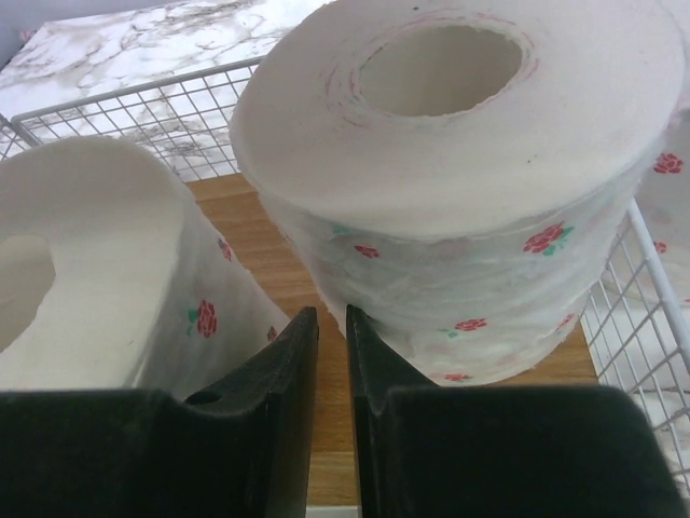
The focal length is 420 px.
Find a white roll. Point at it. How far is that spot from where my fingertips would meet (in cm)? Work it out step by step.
Where the fingertips would meet: at (330, 317), depth ≈ 14.9 cm
White roll: at (446, 153), depth ≈ 9.5 cm
Ahead = object depth − fingertip depth = 9.5 − 14.9 = -5.4 cm
Right of the fingertips ≈ 2.8 cm
Down from the fingertips ≈ -4.4 cm
Distance = √(ahead² + right² + down²) = √((-5.4)² + 2.8² + (-4.4)²) = 7.5 cm
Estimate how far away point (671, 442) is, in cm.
16.4
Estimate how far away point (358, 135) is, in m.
0.104
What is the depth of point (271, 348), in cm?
10.3
